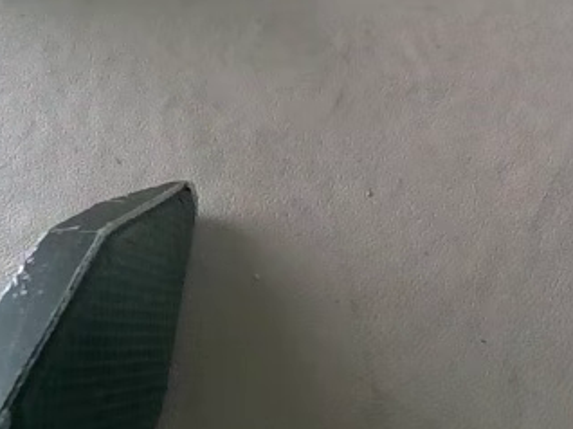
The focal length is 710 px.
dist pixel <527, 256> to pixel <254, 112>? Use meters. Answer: 0.049
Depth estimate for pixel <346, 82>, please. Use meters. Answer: 0.121
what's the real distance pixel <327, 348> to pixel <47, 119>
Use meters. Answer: 0.058
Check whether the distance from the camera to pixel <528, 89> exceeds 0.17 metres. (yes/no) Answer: No
